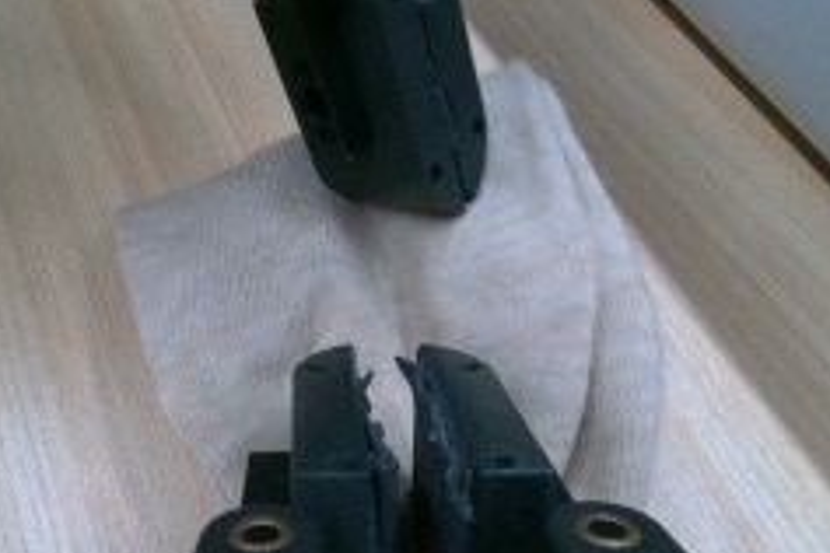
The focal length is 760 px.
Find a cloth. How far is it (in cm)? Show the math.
Position in the image: (278, 271)
Opposite edges: (172, 420), (636, 263)
Size in the image = sqrt((636 - 172)^2 + (420 - 263)^2) = 490 px
Actual size: about 6.8 cm
Depth = focal length * actual size / size in the image = 760 * 6.8 / 490 = 10.5 cm
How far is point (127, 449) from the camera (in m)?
0.138
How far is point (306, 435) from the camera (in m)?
0.072
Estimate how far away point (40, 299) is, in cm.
15.3
